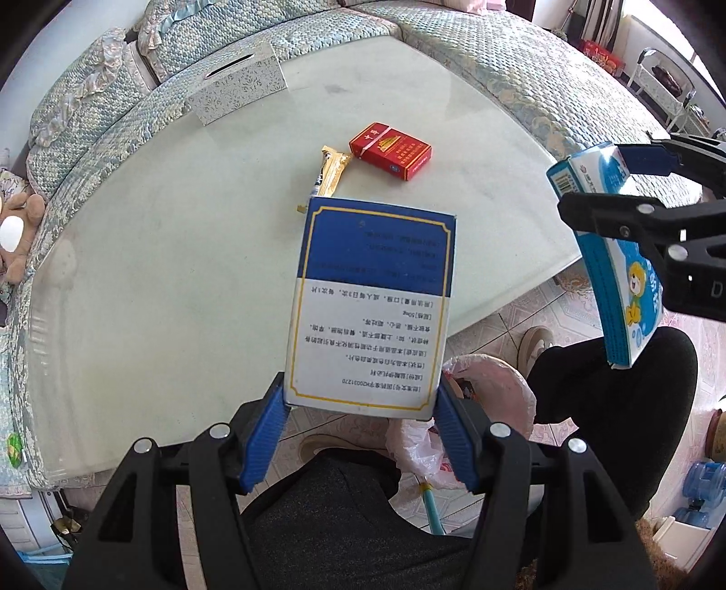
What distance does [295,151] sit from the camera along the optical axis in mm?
348

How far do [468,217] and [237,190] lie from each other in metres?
0.307

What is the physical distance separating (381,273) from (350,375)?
4.0 centimetres

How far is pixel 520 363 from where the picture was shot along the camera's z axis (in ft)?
2.111

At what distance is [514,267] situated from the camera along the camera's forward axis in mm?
271

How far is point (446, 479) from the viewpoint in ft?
1.349

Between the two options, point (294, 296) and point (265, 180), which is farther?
point (265, 180)

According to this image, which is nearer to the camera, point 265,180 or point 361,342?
point 361,342

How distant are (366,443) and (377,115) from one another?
720mm

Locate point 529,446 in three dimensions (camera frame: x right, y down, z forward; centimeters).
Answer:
(5.0, 4.2, 6.3)

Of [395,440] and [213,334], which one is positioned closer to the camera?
[213,334]

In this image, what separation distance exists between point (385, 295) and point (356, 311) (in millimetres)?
12

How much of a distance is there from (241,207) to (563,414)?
0.676 m

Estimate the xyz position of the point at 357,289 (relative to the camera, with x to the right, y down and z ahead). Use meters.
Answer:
(-0.001, -0.006, 0.103)

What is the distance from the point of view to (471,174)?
30.6 centimetres

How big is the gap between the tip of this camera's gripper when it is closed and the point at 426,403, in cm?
3.9

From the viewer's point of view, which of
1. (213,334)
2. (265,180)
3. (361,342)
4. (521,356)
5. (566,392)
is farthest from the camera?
(521,356)

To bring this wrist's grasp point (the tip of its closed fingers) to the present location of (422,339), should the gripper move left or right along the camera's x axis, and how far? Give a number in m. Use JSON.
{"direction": "right", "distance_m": 0.024}

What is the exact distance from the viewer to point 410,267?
103 millimetres

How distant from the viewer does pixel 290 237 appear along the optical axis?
30.9cm

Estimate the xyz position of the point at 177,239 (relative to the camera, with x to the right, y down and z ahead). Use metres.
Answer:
(-0.265, -0.096, 0.335)

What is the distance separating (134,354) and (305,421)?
0.498 meters

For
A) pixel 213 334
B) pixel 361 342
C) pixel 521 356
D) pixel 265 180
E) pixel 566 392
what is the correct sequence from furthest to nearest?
pixel 521 356 > pixel 566 392 > pixel 265 180 > pixel 213 334 > pixel 361 342

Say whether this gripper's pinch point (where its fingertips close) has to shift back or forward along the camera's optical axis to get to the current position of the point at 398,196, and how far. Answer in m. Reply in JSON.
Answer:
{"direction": "forward", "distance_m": 0.177}

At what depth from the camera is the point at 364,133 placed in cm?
31.2

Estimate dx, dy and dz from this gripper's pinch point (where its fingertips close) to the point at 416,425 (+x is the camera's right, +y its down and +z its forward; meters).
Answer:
(0.097, 0.168, 0.307)

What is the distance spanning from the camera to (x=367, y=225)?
0.103 m
